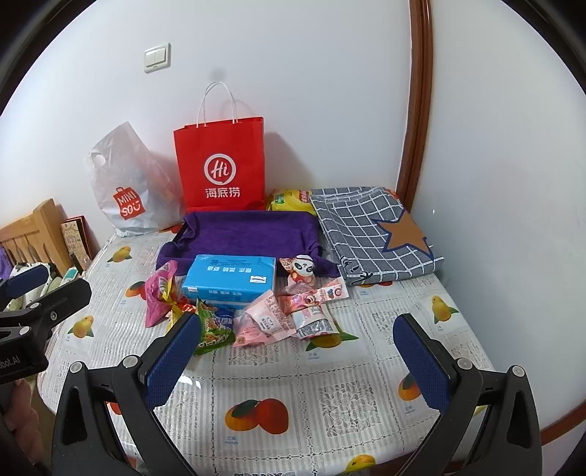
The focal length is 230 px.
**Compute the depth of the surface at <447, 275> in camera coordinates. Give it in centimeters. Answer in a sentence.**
In this image, the depth of the surface at <447, 275> is roughly 55.3 cm.

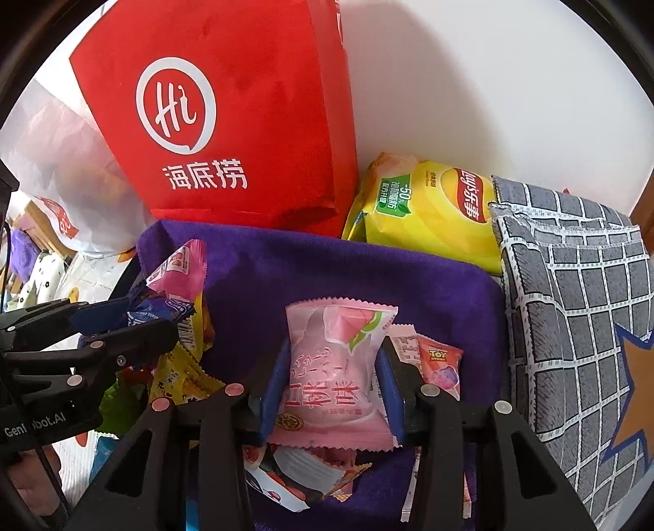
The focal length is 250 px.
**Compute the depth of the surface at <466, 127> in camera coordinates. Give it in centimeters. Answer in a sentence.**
In this image, the depth of the surface at <466, 127> is roughly 19.9 cm.

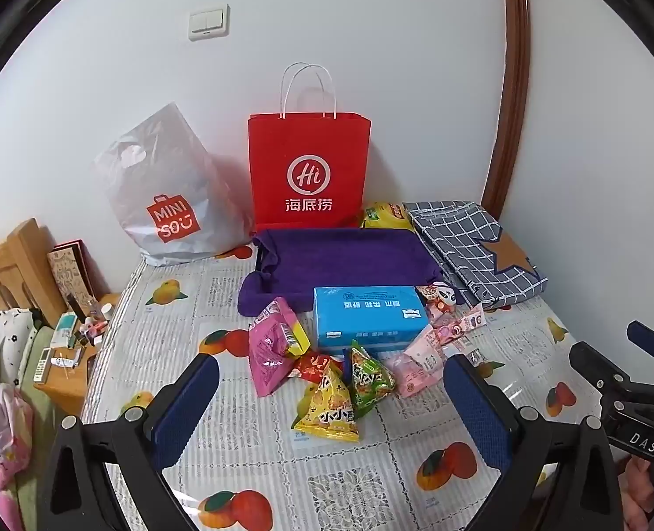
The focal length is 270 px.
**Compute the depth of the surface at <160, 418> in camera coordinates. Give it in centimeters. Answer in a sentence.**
In this image, the depth of the surface at <160, 418> is roughly 6.0 cm.

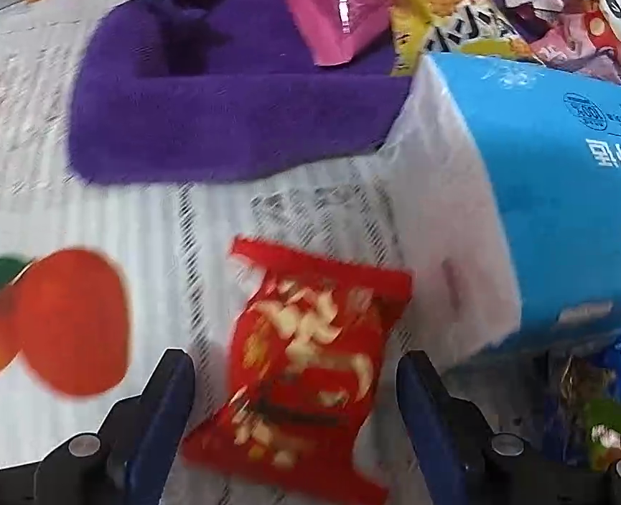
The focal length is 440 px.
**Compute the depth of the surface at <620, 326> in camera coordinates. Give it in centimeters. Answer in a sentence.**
In this image, the depth of the surface at <620, 326> is roughly 11.0 cm.

